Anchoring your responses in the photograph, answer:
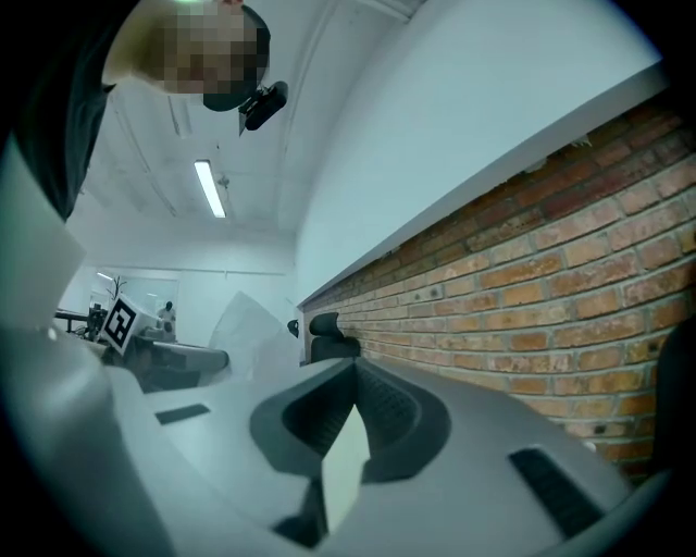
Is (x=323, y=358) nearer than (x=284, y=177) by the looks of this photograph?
Yes

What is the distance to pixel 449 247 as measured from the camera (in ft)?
1.670

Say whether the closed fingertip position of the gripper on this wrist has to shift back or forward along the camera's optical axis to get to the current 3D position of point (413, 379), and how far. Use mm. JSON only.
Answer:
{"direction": "back", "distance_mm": 33}

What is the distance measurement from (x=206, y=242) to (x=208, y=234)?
19.6 cm

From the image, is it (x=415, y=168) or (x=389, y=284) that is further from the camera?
(x=389, y=284)

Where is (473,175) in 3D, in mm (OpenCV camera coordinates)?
(289, -240, 298)

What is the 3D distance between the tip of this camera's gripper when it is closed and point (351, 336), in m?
1.130

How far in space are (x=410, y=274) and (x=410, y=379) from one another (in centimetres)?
64.8

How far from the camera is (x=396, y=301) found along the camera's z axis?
75.2cm

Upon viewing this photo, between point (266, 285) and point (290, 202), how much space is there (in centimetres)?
175.7

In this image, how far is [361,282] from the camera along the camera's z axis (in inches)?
42.28

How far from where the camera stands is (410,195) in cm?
49.4

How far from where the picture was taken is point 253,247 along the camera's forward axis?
10.928 ft

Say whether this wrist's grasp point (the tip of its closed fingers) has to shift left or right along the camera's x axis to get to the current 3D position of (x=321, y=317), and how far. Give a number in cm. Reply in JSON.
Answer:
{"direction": "left", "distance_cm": 22.5}

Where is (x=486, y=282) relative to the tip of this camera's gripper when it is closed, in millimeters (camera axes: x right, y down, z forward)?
(395, -36, 285)

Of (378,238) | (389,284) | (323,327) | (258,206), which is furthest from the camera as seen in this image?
(258,206)

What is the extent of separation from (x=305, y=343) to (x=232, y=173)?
3.227 meters

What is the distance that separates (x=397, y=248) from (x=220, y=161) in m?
2.780

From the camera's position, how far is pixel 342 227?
1056 mm

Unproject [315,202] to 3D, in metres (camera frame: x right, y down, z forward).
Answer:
(-0.439, -0.907, 1.887)

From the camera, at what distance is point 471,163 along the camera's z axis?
29.6 cm

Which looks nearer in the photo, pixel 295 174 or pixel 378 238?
pixel 378 238

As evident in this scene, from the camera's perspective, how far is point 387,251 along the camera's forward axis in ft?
2.458

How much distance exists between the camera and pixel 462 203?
16.00 inches

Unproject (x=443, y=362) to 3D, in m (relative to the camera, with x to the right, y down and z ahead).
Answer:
(0.324, 0.306, 0.495)

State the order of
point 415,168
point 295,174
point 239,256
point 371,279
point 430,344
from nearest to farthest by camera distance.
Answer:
point 415,168, point 430,344, point 371,279, point 295,174, point 239,256

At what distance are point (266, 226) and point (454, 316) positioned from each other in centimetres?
394.7
